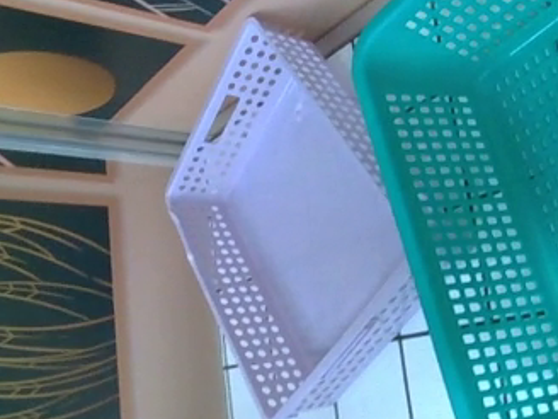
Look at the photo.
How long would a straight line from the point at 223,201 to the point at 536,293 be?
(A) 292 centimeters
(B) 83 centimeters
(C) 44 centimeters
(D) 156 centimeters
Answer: C
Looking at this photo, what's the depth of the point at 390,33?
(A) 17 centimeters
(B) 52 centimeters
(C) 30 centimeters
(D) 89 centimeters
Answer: B
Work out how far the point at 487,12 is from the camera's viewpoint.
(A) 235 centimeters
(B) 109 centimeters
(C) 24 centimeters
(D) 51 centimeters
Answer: D
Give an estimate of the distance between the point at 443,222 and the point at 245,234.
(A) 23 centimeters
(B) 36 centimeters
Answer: B
